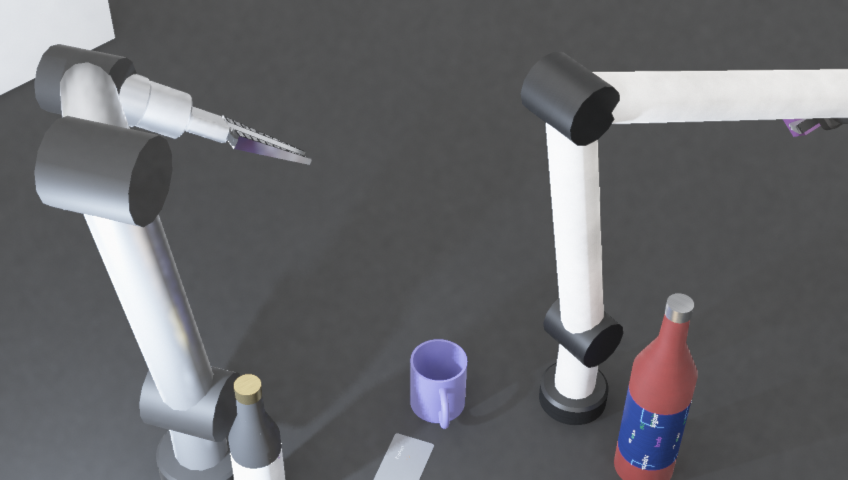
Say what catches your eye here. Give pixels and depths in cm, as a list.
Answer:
- mug (434, 393): 157.4 cm

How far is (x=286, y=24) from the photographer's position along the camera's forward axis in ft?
7.523

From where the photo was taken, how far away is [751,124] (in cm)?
209.0

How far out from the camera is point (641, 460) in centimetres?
150.7

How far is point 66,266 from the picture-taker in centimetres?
181.9

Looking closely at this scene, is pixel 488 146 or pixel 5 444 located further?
pixel 488 146

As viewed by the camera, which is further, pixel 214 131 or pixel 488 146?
pixel 488 146

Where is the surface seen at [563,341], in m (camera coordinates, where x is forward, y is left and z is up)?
(1.532, -0.175, -0.127)

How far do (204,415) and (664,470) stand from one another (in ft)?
1.872

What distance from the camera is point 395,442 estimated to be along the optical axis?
1590mm

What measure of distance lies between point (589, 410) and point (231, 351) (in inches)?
19.70

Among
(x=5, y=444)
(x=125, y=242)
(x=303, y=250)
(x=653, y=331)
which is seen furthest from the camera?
(x=303, y=250)

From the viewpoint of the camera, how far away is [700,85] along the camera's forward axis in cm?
126.9

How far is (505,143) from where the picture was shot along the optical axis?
2.044 meters

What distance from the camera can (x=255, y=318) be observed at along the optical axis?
1.747m

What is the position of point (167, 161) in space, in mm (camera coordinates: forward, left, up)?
(1147, 241, 74)

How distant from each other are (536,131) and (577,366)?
61.5 cm

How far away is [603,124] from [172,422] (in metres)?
0.615
